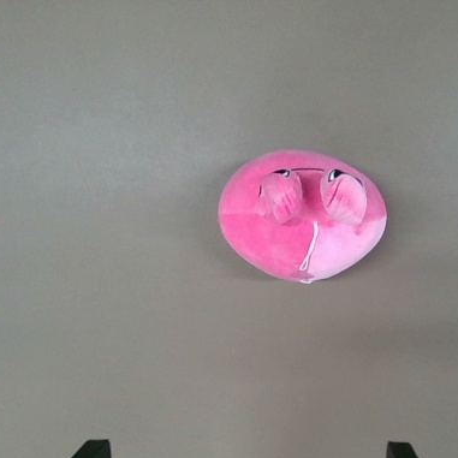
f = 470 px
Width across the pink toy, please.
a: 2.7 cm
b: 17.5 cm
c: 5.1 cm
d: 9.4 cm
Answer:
b
